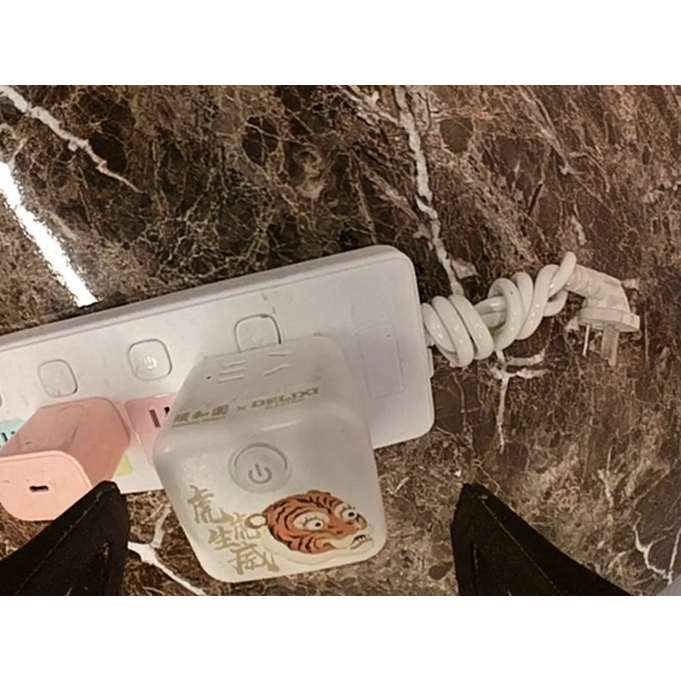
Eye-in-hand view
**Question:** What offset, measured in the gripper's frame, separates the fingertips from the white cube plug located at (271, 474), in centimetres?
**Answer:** Left 0.5 centimetres, then up 0.1 centimetres, then forward 1.1 centimetres.

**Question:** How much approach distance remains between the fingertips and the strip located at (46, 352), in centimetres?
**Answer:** 6.6 centimetres.

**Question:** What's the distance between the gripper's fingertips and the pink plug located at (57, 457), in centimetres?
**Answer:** 7.8 centimetres.

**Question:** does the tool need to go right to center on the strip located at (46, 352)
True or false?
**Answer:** False.

